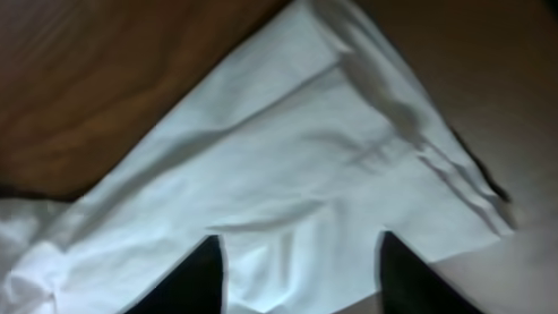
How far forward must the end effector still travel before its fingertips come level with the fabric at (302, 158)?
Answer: Still 113 millimeters.
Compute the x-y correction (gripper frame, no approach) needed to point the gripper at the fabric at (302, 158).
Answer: Move 2 millimeters right and 32 millimeters down.
